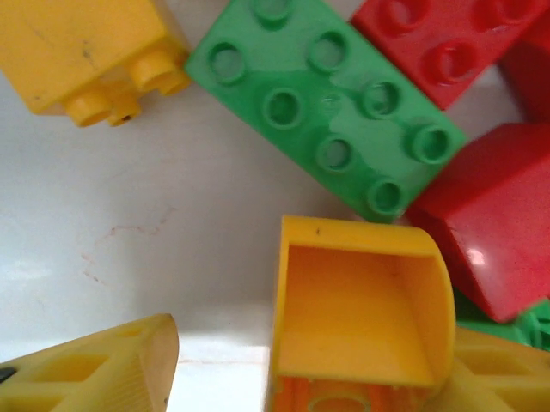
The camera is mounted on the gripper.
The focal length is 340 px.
The range from the camera to the surface at (x=326, y=399) is 6.7 cm.
The hollow yellow brick seen at (x=357, y=310) appears at a camera distance of 7.2 cm.
From the green brick seen at (x=331, y=106) to the hollow yellow brick seen at (x=357, y=310) it is 4.6 cm.
The direct distance between the surface at (x=282, y=390) and the surface at (x=535, y=130) works out to 8.6 cm.
Along the camera's viewing axis, the green brick seen at (x=331, y=106) is 7.8 cm out.
With the surface at (x=425, y=376) set to zero depth, the surface at (x=535, y=130) sits at 2.1 cm.
Seen from the camera, the surface at (x=265, y=37) lies at a depth of 7.5 cm.
The surface at (x=403, y=375) has a depth from the camera of 6.2 cm.
